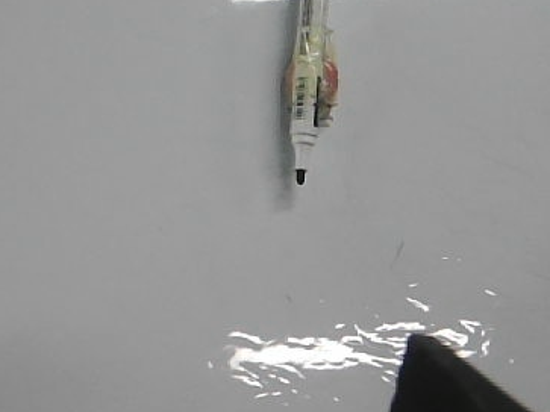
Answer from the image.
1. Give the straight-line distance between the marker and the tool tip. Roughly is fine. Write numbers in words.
Thirty centimetres
